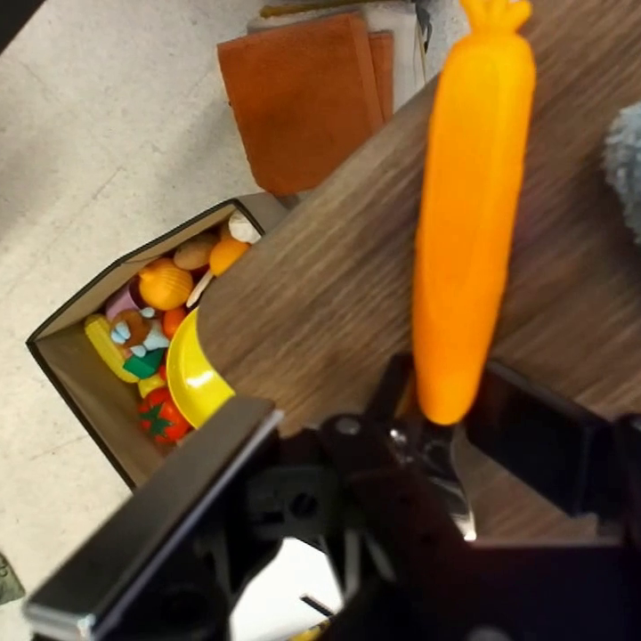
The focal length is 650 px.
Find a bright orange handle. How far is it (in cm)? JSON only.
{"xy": [475, 205], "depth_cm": 13.7}
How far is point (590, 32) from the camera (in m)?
0.14
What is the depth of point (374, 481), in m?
0.10
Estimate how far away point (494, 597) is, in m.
0.07
